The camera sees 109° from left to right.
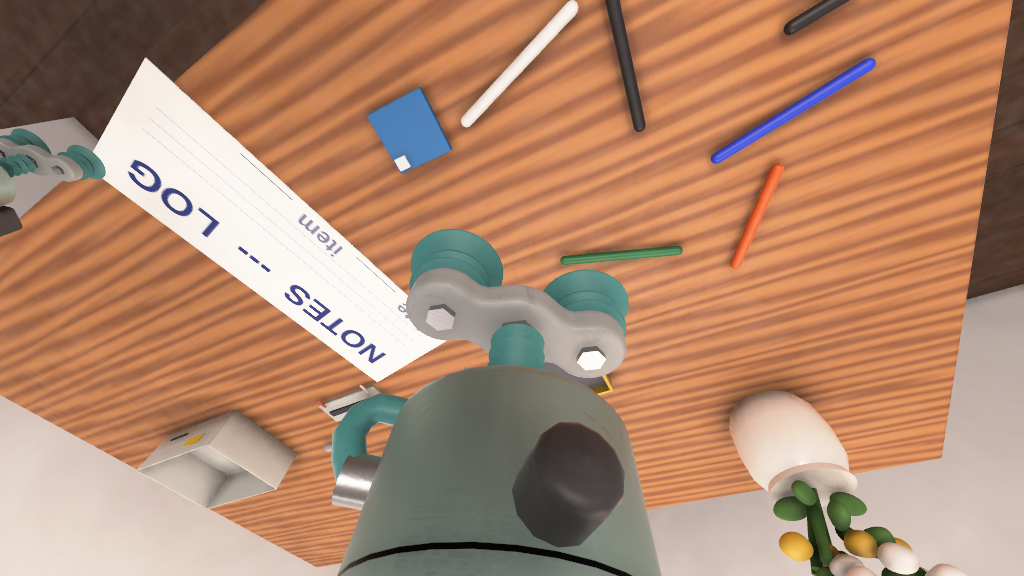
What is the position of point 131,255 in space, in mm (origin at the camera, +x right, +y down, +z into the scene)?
(-533, -45, 516)

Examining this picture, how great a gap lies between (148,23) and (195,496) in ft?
3.976

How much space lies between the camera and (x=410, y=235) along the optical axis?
472mm

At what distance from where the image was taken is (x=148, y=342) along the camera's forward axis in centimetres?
61.3

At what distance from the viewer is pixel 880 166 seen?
392 millimetres

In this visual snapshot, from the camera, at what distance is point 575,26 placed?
1.117 feet

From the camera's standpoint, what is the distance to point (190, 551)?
102.1 cm

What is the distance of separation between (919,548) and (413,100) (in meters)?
1.513

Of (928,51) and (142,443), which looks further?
(142,443)

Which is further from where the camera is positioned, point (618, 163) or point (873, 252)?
point (873, 252)

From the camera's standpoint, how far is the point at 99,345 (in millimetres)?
625

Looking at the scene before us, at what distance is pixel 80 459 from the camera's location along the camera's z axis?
2.962 ft

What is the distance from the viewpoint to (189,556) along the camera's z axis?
1.015 meters

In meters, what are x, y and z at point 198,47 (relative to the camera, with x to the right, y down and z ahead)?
(-0.865, -0.664, 1.017)

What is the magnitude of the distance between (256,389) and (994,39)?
103.4 cm

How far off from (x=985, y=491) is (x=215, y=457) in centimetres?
187.2

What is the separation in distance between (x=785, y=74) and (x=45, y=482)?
5.112 feet

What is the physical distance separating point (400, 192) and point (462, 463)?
431 mm

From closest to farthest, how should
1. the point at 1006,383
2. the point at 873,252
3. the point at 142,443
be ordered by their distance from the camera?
the point at 873,252 → the point at 142,443 → the point at 1006,383

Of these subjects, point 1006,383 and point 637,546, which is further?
point 1006,383

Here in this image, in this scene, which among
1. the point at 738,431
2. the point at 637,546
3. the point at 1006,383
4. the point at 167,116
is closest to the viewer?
the point at 637,546

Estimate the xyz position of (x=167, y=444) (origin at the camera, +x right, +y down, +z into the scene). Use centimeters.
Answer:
(-68.2, 31.0, 73.0)

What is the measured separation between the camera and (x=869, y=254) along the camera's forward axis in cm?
44.9
